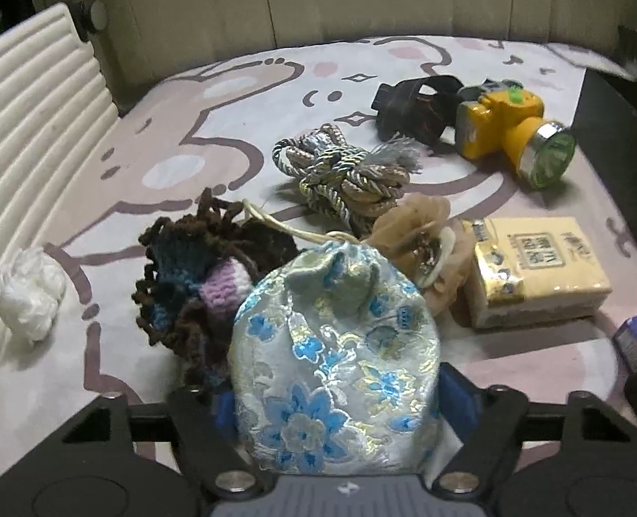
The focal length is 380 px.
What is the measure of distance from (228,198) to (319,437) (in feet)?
0.674

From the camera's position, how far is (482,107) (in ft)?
0.744

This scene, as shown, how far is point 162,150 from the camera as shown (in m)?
0.351

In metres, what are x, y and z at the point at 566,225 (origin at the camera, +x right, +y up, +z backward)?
(0.130, 0.019, -0.169)

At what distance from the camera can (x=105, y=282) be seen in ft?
0.793

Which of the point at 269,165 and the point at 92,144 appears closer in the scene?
the point at 269,165

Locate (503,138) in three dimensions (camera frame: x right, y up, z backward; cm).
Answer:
(12.7, 8.6, -23.2)

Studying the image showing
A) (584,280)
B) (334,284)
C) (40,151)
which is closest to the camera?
(334,284)

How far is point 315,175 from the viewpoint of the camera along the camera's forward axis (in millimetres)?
220

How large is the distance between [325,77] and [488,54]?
0.220 metres

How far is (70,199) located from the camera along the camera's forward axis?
1.145 feet

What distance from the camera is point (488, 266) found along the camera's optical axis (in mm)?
162

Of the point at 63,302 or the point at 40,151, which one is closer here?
the point at 63,302

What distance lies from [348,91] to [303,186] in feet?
0.614

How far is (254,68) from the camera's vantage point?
1.476 feet

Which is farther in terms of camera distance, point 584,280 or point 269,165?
point 269,165

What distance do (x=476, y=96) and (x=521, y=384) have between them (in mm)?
197

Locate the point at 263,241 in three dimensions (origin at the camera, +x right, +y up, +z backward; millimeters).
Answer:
(-23, 7, -161)

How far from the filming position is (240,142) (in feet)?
1.062

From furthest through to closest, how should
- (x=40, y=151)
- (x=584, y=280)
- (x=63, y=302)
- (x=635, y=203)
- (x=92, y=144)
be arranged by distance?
(x=92, y=144)
(x=40, y=151)
(x=63, y=302)
(x=635, y=203)
(x=584, y=280)

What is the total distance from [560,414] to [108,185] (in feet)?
1.295

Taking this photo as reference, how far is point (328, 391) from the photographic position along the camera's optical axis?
0.105m

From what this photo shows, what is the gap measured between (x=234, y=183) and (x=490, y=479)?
0.867ft
